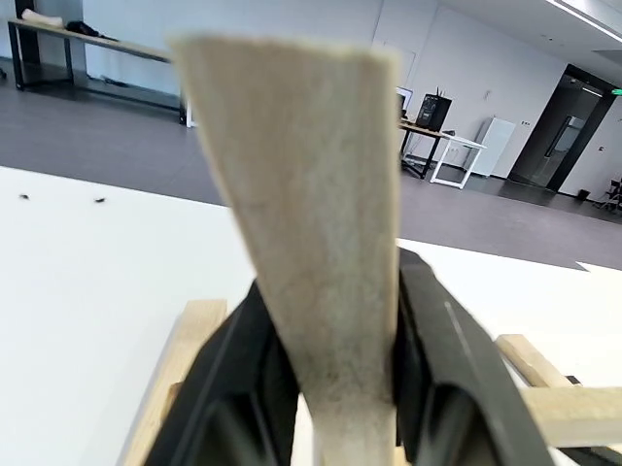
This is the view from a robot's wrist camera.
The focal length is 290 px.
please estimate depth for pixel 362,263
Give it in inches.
2.1 in

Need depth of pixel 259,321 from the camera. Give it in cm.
5.9 cm

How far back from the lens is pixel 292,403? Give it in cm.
6.6 cm

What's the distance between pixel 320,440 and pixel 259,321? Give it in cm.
4.2 cm

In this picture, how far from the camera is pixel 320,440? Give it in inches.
3.0 in

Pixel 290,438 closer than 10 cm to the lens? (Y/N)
Y

